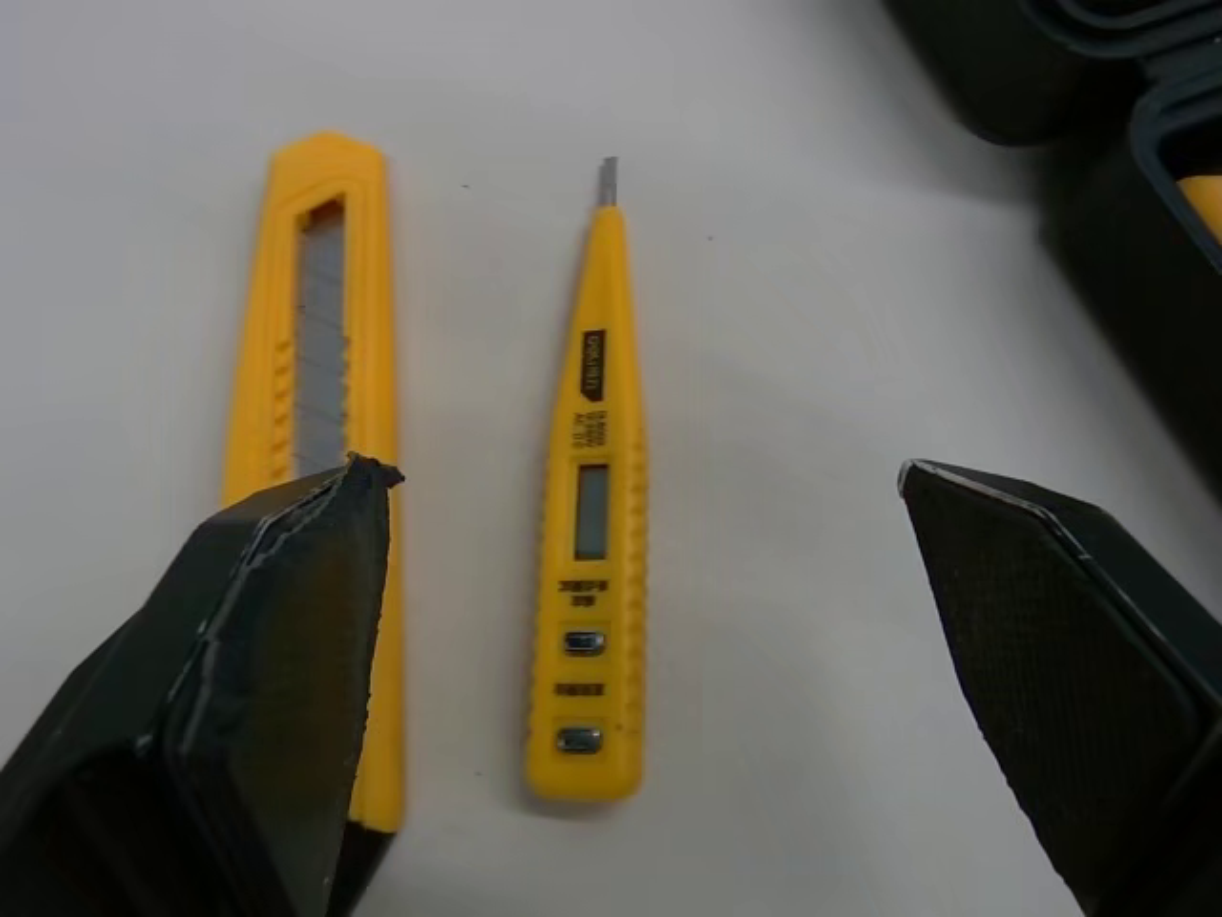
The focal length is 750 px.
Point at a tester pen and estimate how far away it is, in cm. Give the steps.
Pixel: (596, 501)
Endpoints: (584, 799), (595, 211)
Size in pixels = √((595 - 584)² + (799 - 211)²) = 588 px
Physical size ≈ 11.8 cm
Depth = focal length · physical size / size in pixels = 750 · 11.8 / 588 = 15.1 cm
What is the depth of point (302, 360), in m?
0.153
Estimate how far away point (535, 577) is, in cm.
13.8
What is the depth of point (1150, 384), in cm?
14.7
